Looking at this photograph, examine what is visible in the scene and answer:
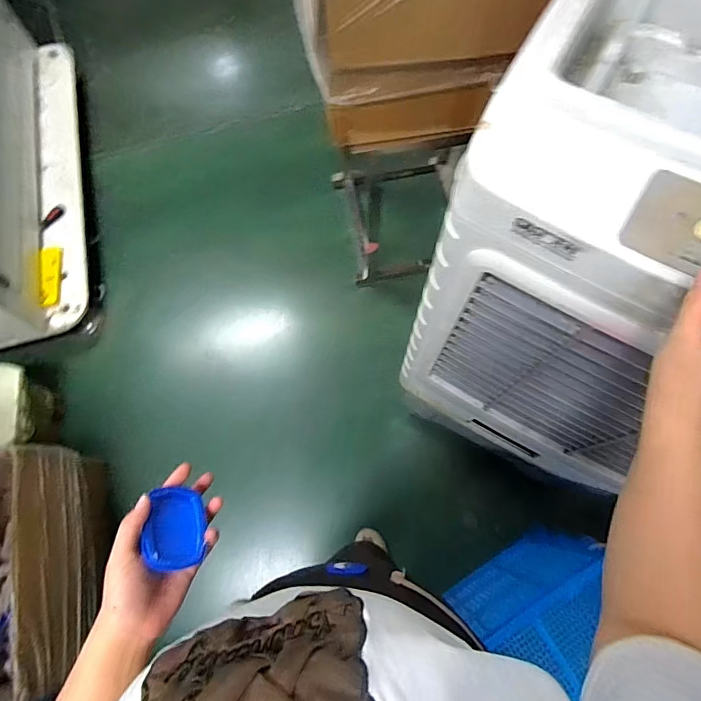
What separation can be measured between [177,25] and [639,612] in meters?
2.949

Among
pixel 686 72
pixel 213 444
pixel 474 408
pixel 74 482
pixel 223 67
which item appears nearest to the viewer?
pixel 686 72

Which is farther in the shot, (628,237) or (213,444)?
(213,444)

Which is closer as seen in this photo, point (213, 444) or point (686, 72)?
point (686, 72)

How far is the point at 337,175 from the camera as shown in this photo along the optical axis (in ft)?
5.557

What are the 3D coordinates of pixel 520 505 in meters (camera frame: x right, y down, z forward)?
(0.524, 0.477, 1.317)

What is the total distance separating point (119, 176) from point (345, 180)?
36.88 inches

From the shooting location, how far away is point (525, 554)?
1.168m

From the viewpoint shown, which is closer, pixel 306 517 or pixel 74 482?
pixel 74 482

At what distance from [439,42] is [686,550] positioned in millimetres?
872

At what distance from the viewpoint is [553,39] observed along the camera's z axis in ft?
1.394

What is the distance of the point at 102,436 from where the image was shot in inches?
58.22

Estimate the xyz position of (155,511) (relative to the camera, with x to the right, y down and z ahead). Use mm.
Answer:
(-191, 158, 419)

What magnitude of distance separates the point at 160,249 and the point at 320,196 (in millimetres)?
677

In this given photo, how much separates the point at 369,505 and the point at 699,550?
1.149 m

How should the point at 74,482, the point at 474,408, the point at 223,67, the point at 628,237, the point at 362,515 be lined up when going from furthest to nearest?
the point at 223,67 → the point at 362,515 → the point at 74,482 → the point at 474,408 → the point at 628,237

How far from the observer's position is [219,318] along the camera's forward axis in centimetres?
170.2

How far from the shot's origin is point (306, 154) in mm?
1756

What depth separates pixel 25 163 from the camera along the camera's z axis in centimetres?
157.4

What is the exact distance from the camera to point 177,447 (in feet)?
5.037

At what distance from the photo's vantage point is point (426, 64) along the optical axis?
2.764 feet

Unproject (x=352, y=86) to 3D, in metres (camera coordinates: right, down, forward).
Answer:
(0.004, -0.531, 0.862)

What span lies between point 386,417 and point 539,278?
1.059m
